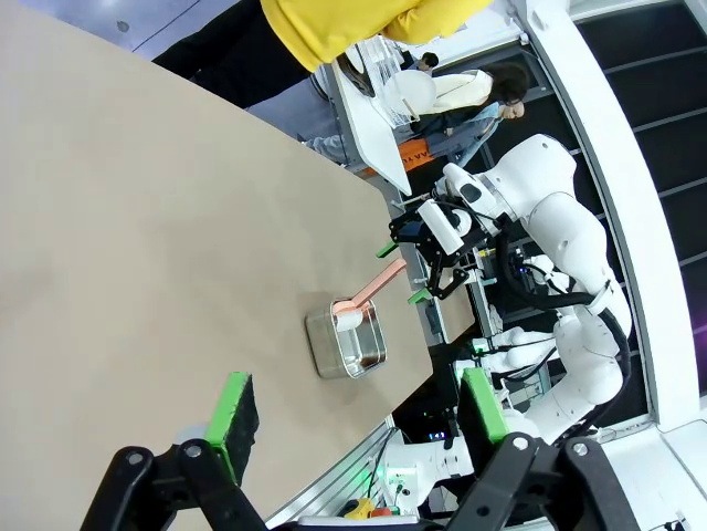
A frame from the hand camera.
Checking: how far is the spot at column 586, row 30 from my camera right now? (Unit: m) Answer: The depth is 3.422 metres.
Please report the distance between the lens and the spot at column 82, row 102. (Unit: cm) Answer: Its depth is about 33.1 centimetres.
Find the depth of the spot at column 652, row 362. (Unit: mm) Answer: I'd say 3468 millimetres.
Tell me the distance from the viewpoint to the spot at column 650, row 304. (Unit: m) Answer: About 3.450 metres.
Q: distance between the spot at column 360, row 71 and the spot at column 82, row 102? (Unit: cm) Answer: My estimate is 128.1 centimetres.
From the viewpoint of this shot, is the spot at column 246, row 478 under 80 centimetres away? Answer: yes
